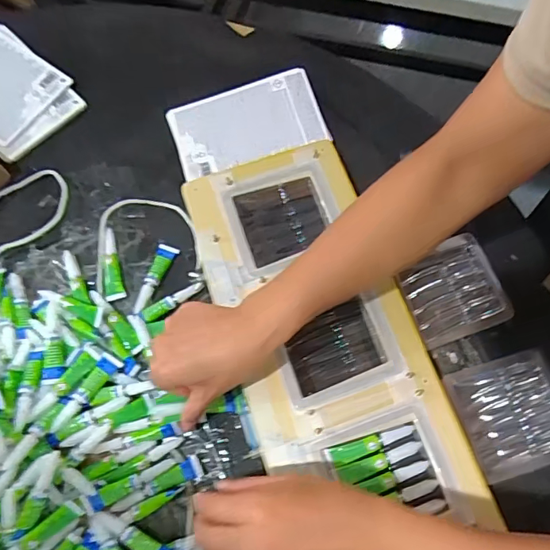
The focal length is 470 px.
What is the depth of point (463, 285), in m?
0.48
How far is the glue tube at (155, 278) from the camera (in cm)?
49.7
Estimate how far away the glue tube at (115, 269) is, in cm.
50.6
